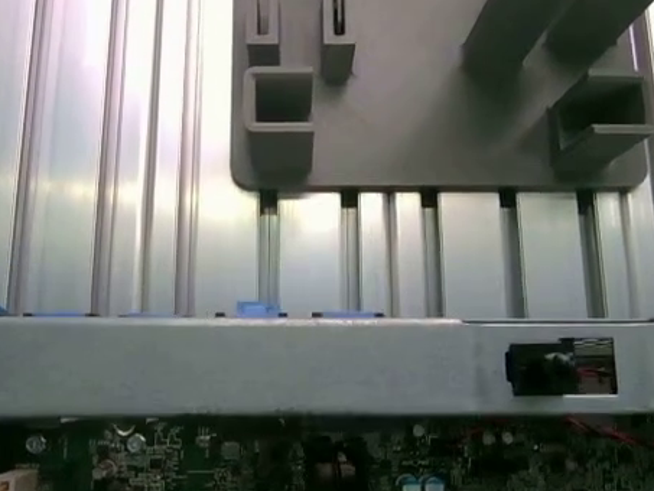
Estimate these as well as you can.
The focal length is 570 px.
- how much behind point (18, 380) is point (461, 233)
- 192 millimetres
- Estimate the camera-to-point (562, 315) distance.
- 276 millimetres
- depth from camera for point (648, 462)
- 242 millimetres
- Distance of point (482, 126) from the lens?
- 293 millimetres
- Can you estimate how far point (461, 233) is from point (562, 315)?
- 63 millimetres
